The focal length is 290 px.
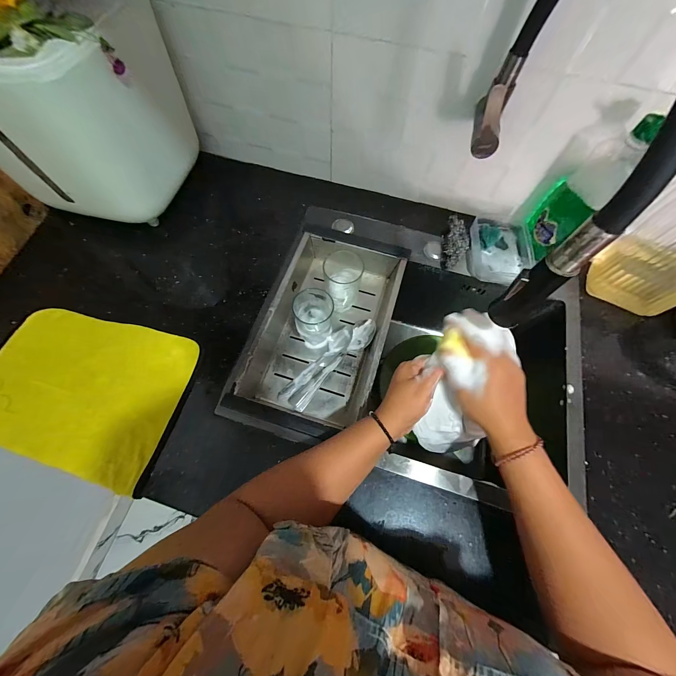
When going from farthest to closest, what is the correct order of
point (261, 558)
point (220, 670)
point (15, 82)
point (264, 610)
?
1. point (15, 82)
2. point (261, 558)
3. point (264, 610)
4. point (220, 670)

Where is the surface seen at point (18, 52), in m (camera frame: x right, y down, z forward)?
(-0.343, -0.306, 0.310)

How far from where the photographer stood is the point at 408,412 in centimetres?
35.0

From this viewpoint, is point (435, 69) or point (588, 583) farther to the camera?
point (435, 69)

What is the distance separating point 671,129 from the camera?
0.164 m

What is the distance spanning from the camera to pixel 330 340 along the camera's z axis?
506mm

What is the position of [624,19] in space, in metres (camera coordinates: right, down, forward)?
(0.313, -0.347, 0.314)

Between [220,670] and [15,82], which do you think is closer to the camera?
[220,670]

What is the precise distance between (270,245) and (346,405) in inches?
13.51

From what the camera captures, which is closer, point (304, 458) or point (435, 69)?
point (304, 458)

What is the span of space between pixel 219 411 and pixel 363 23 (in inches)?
22.05

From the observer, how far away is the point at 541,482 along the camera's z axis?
0.303m

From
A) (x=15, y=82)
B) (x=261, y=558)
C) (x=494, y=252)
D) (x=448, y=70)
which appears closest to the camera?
(x=261, y=558)

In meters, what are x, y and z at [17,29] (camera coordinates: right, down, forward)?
(-0.343, -0.331, 0.309)

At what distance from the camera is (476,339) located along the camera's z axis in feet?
1.128

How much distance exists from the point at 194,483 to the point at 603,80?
0.736m

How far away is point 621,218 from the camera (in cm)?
19.3

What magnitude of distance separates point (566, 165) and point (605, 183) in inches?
2.46

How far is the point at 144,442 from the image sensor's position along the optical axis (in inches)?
15.90

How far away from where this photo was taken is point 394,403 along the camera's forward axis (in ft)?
1.183

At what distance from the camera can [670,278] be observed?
0.447 metres

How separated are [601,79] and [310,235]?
446 mm

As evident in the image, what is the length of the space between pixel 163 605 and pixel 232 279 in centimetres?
47.6
